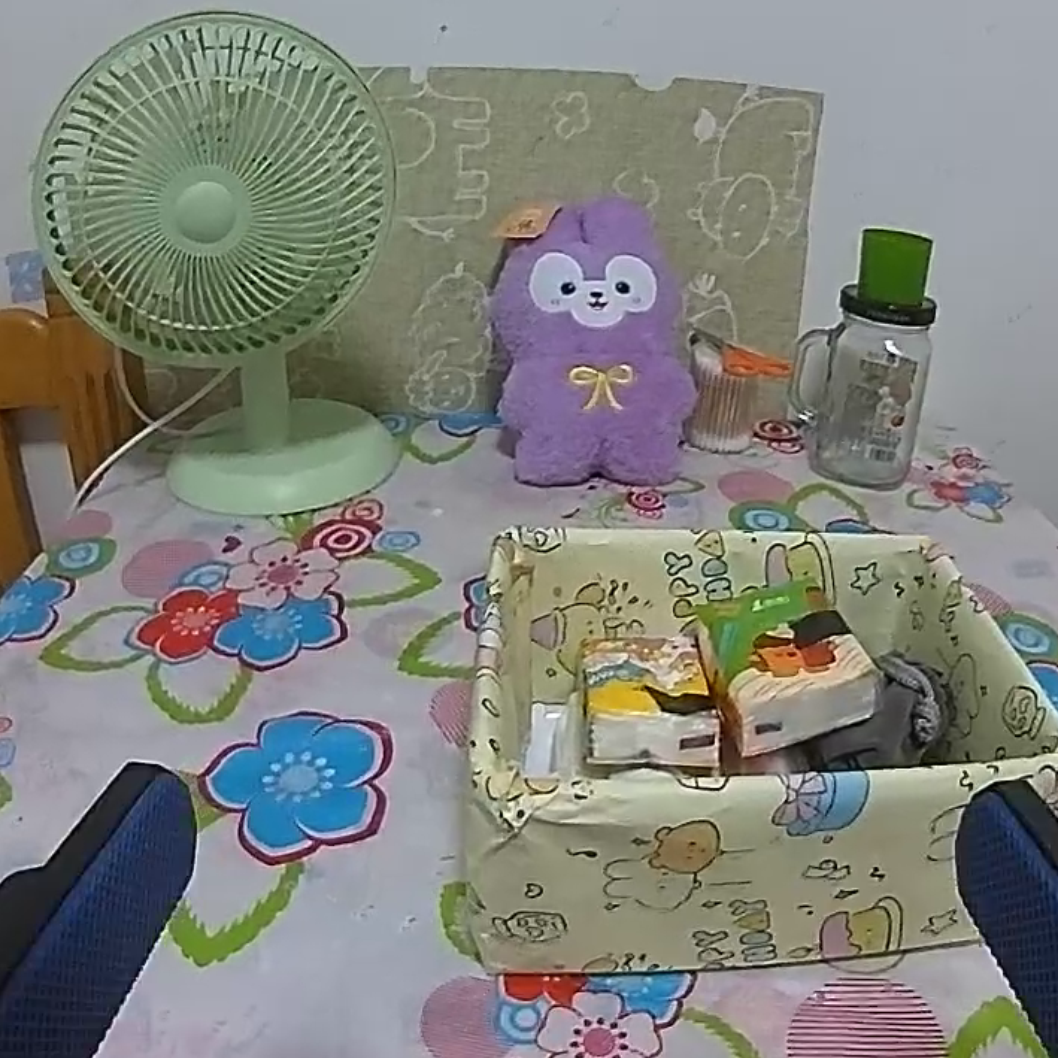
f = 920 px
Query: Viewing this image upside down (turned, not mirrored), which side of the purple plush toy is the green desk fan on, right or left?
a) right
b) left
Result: a)
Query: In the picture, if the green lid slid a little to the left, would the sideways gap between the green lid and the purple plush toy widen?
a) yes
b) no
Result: b)
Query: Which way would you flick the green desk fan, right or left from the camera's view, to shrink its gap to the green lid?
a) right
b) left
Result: a)
